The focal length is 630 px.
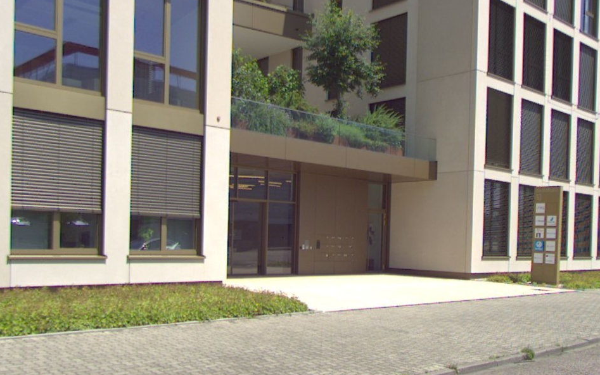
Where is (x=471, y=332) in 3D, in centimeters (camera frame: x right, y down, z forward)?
(299, 244, 1085)

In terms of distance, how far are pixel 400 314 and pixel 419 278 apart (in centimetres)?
1066

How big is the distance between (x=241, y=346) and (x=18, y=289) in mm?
5888

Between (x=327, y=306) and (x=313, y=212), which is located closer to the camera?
(x=327, y=306)

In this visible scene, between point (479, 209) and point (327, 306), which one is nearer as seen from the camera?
point (327, 306)

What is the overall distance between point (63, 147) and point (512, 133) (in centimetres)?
1906

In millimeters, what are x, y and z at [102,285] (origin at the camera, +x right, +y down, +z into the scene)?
(-4493, 2144, 14106)

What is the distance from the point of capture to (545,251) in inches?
939

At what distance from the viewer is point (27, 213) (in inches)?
533

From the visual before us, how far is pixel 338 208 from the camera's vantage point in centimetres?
2525

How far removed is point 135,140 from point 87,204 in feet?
6.36

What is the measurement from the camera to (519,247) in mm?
26643

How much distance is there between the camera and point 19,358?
7429mm

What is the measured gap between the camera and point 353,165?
22396 millimetres

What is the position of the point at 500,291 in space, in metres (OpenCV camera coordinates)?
(6.06, 3.03, 19.04)

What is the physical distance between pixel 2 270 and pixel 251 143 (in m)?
8.69

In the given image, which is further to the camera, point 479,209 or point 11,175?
point 479,209

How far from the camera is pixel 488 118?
2528 centimetres

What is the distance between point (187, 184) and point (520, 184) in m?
16.3

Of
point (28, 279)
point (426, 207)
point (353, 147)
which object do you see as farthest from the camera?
point (426, 207)

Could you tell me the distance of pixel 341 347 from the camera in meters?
9.08

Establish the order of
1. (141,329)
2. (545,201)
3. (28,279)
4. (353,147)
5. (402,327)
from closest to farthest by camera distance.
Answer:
(141,329), (402,327), (28,279), (353,147), (545,201)

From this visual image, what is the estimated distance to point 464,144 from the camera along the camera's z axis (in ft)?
82.2
